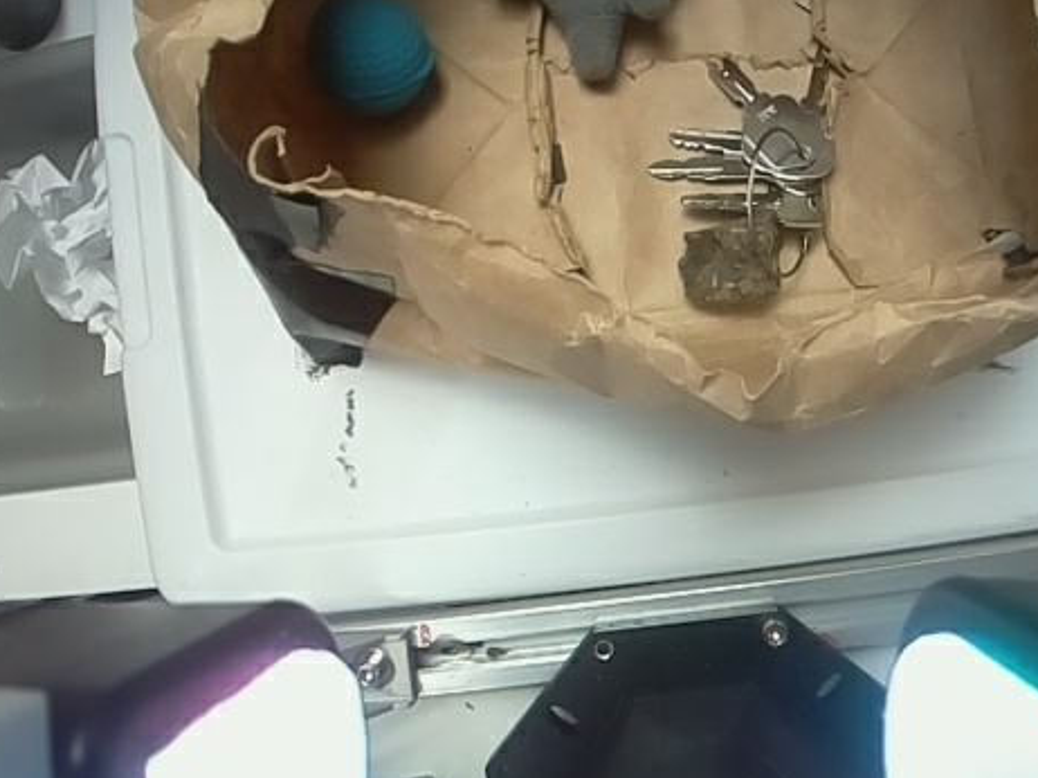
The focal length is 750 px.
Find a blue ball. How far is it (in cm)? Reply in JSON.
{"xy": [374, 52], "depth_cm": 23.8}
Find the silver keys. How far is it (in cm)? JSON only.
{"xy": [747, 156], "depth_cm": 26.5}
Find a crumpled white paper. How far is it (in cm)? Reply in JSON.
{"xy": [55, 230], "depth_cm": 30.4}
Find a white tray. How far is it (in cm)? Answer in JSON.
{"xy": [657, 489], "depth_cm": 27.1}
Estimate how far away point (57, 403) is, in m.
0.31
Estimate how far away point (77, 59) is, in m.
0.29
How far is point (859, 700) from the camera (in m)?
0.26
